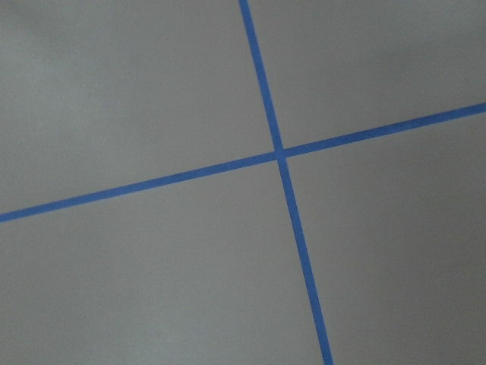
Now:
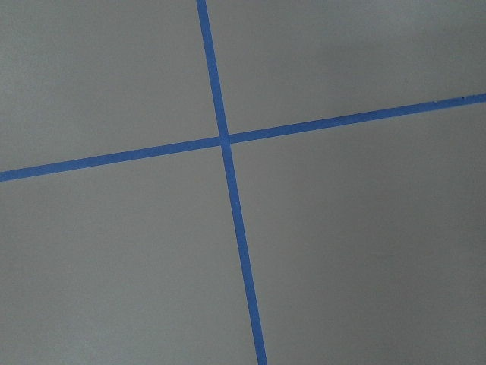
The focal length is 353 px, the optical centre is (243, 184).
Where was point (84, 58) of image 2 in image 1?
[148, 88]
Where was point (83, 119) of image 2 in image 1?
[149, 143]
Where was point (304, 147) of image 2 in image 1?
[360, 157]
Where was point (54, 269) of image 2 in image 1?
[130, 282]
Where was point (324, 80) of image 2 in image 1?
[378, 88]
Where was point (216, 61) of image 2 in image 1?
[268, 79]
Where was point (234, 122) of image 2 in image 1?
[288, 137]
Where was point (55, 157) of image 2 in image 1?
[127, 179]
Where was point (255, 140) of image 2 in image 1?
[310, 152]
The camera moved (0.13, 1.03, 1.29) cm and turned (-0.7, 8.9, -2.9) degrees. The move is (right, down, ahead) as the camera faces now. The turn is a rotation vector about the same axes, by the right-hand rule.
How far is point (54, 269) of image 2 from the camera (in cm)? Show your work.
Same point in image 1: (130, 282)
Lens distortion: small
With the camera's turn undone = (130, 282) rotated by (0.7, -8.9, 2.9) degrees = (61, 276)
Parallax in x = 61 - 54 = 7 px, too small to triangulate
Depth ≈ 36.8 cm
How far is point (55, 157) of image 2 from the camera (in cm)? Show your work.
Same point in image 1: (127, 179)
Lens distortion: small
With the camera's turn undone = (127, 179) rotated by (0.7, -8.9, 2.9) degrees = (63, 166)
Parallax in y = 166 - 157 = 9 px, too small to triangulate
Depth ≈ 36.9 cm
